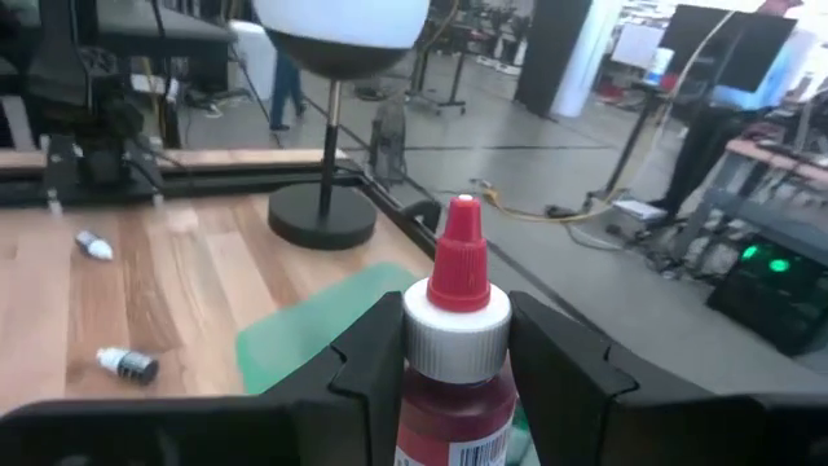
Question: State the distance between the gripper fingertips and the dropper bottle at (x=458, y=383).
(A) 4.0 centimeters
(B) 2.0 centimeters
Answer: B

